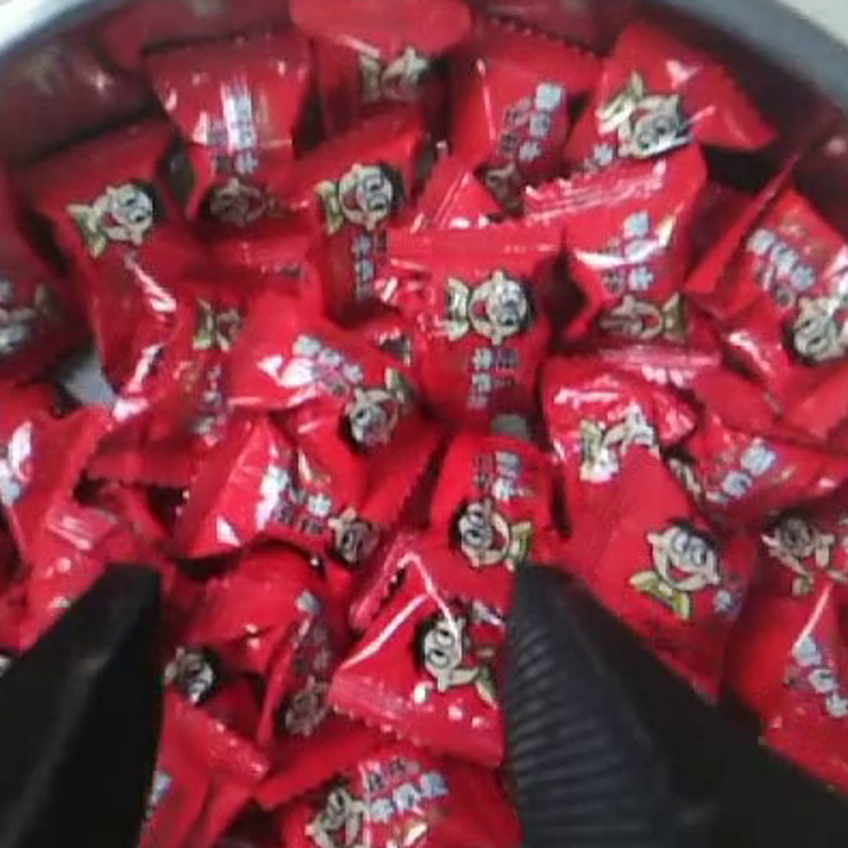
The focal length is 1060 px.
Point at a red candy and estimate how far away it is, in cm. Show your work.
Location: (376, 41)
Opposite edges: (314, 63), (469, 13)
Size in the image = √((469 - 314)² + (63 - 13)²) = 163 px
Real size ≈ 2.7 cm
Distance from the camera = focal length × real size / size in the image = 1060 × 2.7 / 163 = 17.6 cm
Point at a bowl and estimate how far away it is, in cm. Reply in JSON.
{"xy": [18, 78], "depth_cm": 17.4}
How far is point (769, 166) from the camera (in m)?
0.181
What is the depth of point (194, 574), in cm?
18.3
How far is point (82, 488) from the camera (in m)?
0.181
